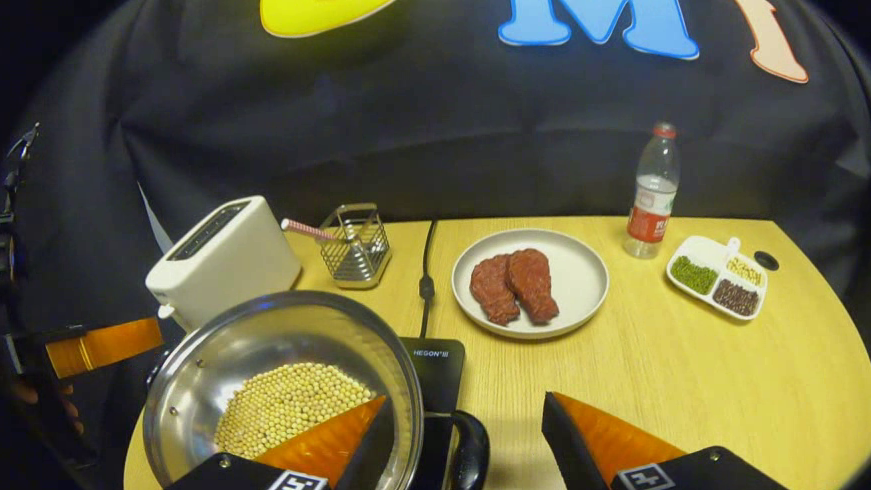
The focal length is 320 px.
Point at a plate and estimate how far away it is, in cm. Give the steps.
Pixel: (580, 272)
Edges: (451, 284), (608, 284)
Size in the image = 608 − 451 = 157 px
Real size ≈ 21.2 cm
Distance = focal length × real size / size in the image = 320 × 21.2 / 157 = 43.2 cm
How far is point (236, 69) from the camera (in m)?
0.330
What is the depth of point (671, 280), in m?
0.381
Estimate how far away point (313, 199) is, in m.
0.562
